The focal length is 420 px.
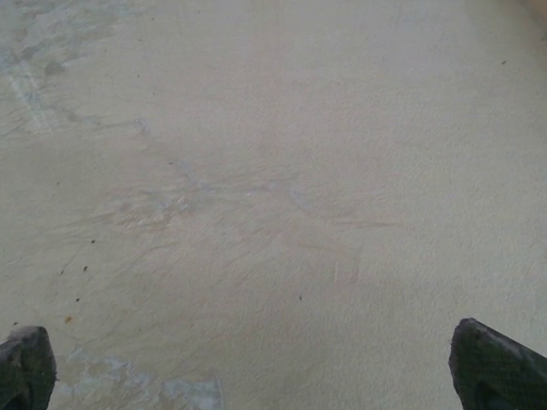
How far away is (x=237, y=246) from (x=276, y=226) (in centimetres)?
2.1

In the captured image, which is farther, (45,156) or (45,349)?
(45,156)

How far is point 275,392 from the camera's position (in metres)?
0.15

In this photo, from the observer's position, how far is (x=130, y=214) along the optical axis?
20.4 cm

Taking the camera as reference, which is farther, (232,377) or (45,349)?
(232,377)

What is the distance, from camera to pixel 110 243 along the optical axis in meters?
0.19

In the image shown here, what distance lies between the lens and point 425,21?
0.31 metres

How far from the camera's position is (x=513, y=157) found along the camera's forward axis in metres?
0.22

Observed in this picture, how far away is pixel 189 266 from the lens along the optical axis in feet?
0.61

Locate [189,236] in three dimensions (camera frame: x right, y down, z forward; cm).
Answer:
(-4.0, 1.5, 19.6)

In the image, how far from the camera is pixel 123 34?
310 millimetres

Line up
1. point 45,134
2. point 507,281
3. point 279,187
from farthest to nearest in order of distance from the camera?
1. point 45,134
2. point 279,187
3. point 507,281

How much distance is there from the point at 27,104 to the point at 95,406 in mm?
203

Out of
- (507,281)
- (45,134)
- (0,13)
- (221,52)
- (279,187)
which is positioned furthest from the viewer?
(0,13)

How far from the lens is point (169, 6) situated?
33.4 cm

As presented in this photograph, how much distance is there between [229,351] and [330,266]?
5.7 cm

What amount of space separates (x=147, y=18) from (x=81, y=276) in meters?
0.23

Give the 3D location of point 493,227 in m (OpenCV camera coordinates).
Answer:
(0.100, 0.010, 0.196)

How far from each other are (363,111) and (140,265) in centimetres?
15.3

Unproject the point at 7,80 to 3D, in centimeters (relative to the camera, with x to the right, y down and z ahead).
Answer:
(-18.7, -8.8, 27.8)

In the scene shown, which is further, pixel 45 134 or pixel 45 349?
pixel 45 134

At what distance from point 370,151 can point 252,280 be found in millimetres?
98

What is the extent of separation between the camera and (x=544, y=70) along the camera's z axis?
0.878 feet
